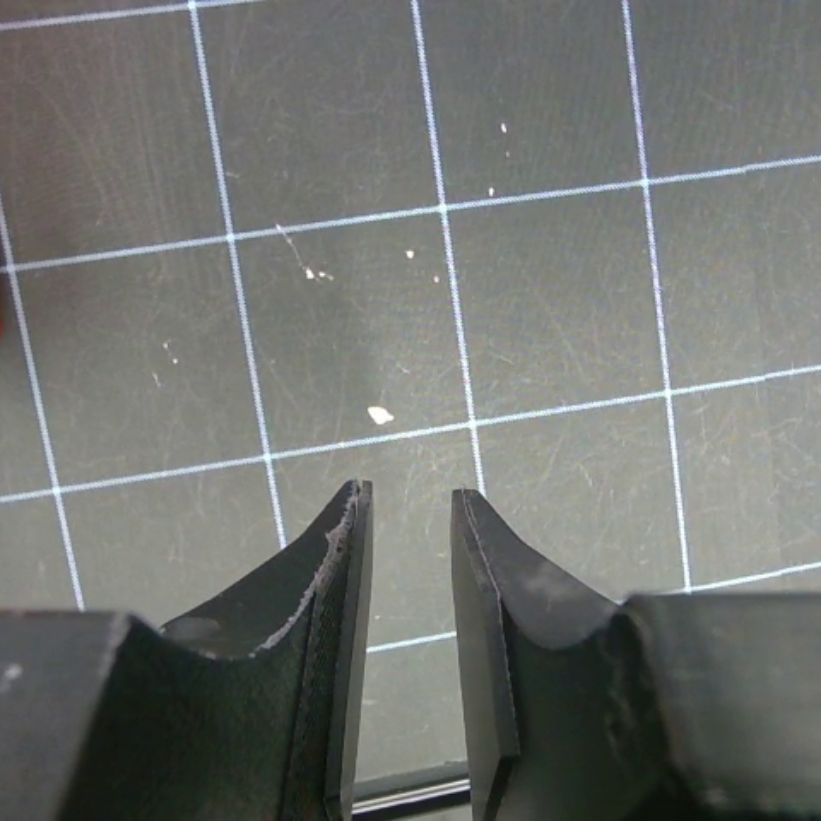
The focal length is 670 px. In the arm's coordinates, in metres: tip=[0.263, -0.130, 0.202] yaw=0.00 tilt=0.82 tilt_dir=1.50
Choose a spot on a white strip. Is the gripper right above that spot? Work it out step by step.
White strip: at (53, 474)
Going straight down, the gripper lands at: (383, 429)
Error right in the picture ≈ -0.161 m
Error up in the picture ≈ -0.022 m
Picture right, in the arm's axes = (cos(yaw), sin(yaw)) = (cos(0.00), sin(0.00)) = (1.000, 0.000)
Picture up, in the arm's axes = (-sin(yaw), cos(yaw)) = (0.000, 1.000)
Move = error right * picture right + error up * picture up = -0.161 * (1.000, 0.000) + (-0.022) * (0.000, 1.000) = (-0.161, -0.022) m
New position = tip + move = (0.263, -0.130) + (-0.161, -0.022) = (0.102, -0.152) m
Length of the move = sqrt((-0.161)^2 + (-0.022)^2) = 0.162 m
Lined up (within 0.02 m)? 0.162 >= 0.02, so no
